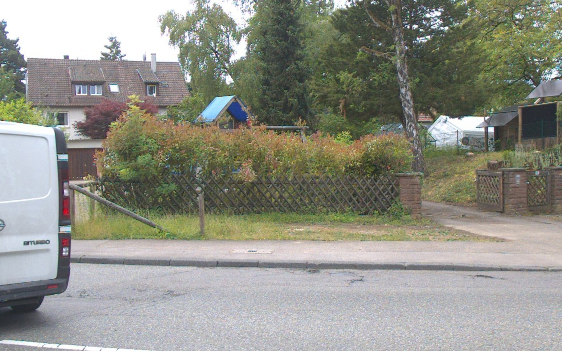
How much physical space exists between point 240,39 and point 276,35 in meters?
4.14

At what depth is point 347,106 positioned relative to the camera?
82.6ft

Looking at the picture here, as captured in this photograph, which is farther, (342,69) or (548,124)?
(342,69)

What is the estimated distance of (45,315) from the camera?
6606 millimetres

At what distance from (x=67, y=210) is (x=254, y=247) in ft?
18.9

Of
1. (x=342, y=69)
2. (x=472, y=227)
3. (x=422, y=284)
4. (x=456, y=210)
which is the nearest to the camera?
(x=422, y=284)

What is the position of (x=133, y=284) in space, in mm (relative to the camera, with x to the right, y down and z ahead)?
(-2020, 1420, 8722)

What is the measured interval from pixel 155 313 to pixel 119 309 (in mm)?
578

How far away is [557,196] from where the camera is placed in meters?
17.5

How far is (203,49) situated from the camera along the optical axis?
41392 millimetres

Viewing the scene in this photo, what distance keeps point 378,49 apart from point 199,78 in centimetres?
1974

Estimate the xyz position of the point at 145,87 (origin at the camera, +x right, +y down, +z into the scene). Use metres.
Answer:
(-13.00, -8.11, 60.85)

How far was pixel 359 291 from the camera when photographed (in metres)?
8.05

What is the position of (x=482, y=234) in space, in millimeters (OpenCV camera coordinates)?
(4413, 1234, 13567)

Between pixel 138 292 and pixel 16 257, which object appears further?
pixel 138 292

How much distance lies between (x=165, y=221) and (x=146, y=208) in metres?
2.28

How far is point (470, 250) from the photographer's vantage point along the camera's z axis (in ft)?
36.2

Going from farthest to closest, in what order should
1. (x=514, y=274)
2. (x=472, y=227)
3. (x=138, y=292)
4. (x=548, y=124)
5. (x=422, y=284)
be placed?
1. (x=548, y=124)
2. (x=472, y=227)
3. (x=514, y=274)
4. (x=422, y=284)
5. (x=138, y=292)

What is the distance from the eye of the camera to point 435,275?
9.51m

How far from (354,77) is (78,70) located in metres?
43.7

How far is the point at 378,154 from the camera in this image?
16370 millimetres

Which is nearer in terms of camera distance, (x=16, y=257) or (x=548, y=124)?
(x=16, y=257)

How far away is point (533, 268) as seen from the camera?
1002cm
